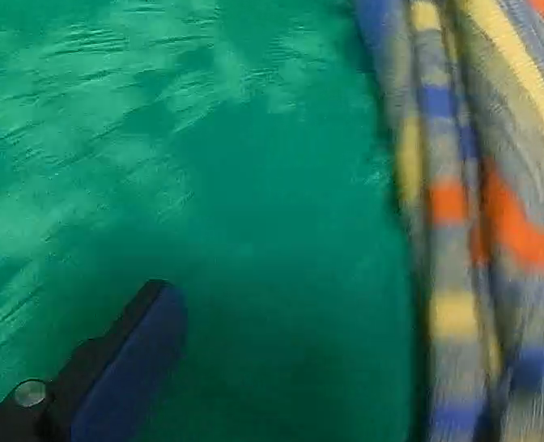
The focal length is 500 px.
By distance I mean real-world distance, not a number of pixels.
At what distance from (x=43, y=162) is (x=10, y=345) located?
1.78 inches

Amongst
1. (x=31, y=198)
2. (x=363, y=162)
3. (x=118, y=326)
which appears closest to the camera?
(x=118, y=326)

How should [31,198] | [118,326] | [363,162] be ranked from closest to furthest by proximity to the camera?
1. [118,326]
2. [31,198]
3. [363,162]

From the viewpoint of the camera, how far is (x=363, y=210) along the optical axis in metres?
0.132

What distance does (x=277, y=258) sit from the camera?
0.125m

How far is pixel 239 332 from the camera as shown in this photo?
0.119 metres

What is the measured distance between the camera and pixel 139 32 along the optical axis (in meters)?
0.130

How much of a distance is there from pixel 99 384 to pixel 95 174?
5.7cm

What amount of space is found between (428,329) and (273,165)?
0.059 meters

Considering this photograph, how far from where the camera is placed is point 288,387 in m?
0.118

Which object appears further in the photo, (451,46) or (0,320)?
(451,46)

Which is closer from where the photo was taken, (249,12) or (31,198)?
(31,198)

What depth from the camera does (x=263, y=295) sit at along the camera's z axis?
0.122m

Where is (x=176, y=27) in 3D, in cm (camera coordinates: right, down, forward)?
(-2.9, -5.3, 13.3)

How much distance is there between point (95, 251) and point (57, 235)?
1.0cm

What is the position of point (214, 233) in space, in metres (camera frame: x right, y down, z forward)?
(-0.014, 0.003, 0.123)

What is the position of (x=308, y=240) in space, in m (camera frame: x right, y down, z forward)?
(0.009, 0.005, 0.128)

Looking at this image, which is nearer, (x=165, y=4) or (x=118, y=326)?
(x=118, y=326)

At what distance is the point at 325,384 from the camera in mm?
119

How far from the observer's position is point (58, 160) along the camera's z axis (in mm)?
118

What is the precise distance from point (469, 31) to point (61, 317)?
13.6 centimetres

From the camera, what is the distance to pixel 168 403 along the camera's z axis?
111 millimetres

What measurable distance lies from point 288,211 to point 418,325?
46mm
